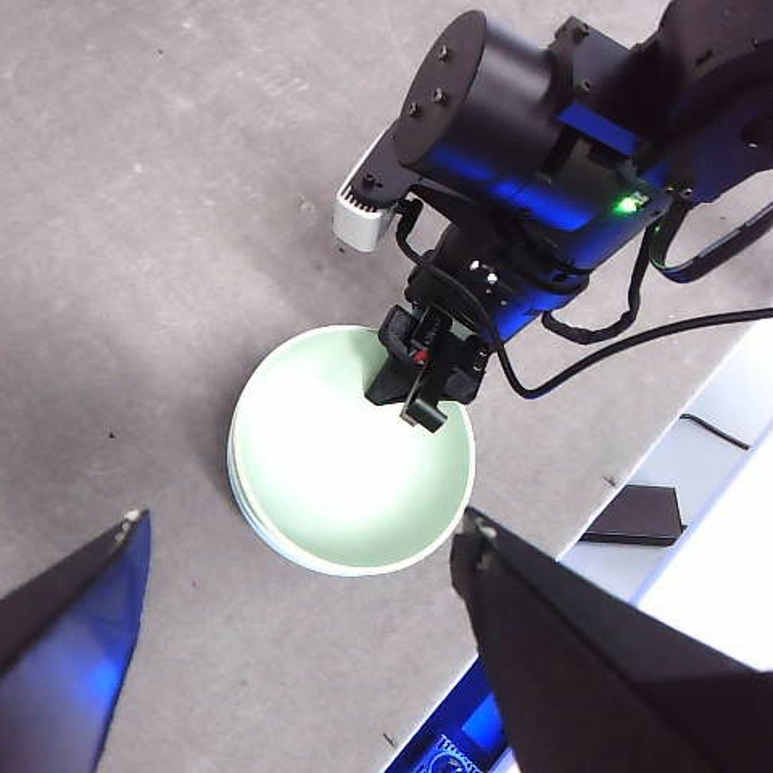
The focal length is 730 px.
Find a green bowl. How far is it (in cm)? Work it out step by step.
Pixel: (348, 490)
Edge pixels: (252, 379), (443, 542)
Size in the image = √((443 − 252)² + (542 − 379)²) = 251 px
True size ≈ 14.5 cm
Depth = focal length × true size ÷ size in the image = 730 × 14.5 ÷ 251 = 42.2 cm
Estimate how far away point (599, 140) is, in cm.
28.2
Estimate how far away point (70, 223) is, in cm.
54.3
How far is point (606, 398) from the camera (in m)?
0.519
